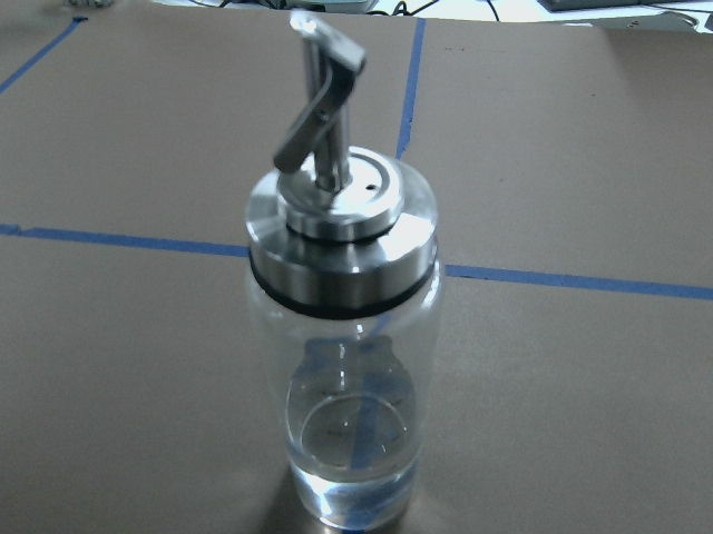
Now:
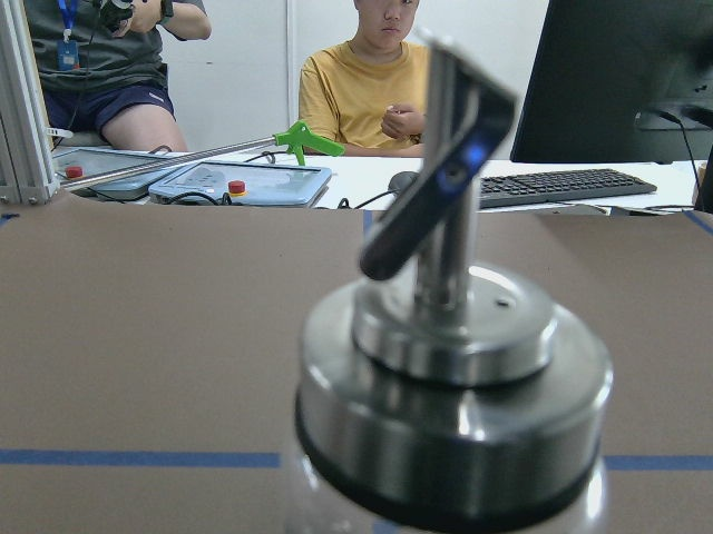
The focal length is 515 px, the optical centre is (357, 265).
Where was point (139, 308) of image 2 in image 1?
[199, 120]
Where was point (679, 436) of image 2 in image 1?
[650, 264]
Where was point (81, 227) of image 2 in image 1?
[144, 33]
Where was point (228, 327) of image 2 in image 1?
[274, 142]
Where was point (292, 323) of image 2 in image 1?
hidden
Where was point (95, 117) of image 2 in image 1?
out of view
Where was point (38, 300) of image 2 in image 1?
[114, 108]
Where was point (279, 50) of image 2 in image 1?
out of view
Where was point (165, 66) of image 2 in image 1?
out of view
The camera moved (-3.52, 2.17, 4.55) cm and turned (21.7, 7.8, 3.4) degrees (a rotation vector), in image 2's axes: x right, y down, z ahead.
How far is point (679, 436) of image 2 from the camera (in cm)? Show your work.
Same point in image 1: (650, 264)
Lens distortion: small
Without the rotation = (650, 264) rotated by (-21.7, -7.8, -3.4) degrees = (584, 446)
Shift in x = 584 - 679 = -95 px
Pixels from centre = 584 - 357 = 227 px
Depth = (focal length * move right - pixels from centre * move ahead) / shift = (515 * (-3.52) - 227 * 4.55) / (-95) = (-1812.8 - 1032.85) / (-95) = -2845.65 / (-95) = 30.0 cm
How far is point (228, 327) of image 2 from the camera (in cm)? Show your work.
Same point in image 1: (274, 142)
Lens distortion: small
Without the rotation = (274, 142) rotated by (-21.7, -7.8, -3.4) degrees = (200, 347)
Shift in x = 200 - 228 = -28 px
Pixels from centre = 200 - 357 = -157 px
Depth = (focal length * move right - pixels from centre * move ahead) / shift = (515 * (-3.52) - (-157) * 4.55) / (-28) = (-1812.8 - (-714.35)) / (-28) = -1098.45 / (-28) = 39.2 cm
